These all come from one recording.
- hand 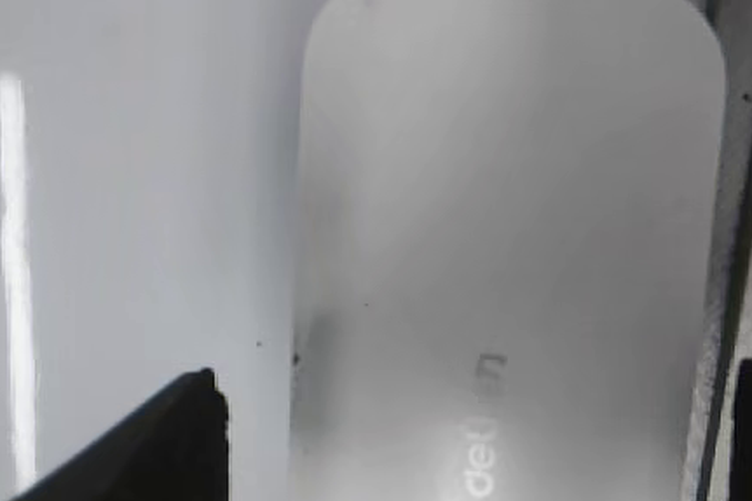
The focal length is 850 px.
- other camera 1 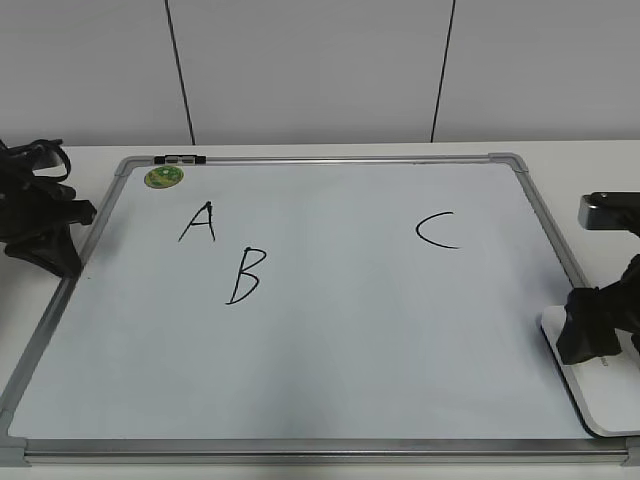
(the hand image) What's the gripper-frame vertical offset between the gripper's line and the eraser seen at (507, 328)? 0.4 centimetres up in the tool frame.
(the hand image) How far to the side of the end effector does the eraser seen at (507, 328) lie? 0.5 centimetres right to line up with the eraser seen at (507, 328).
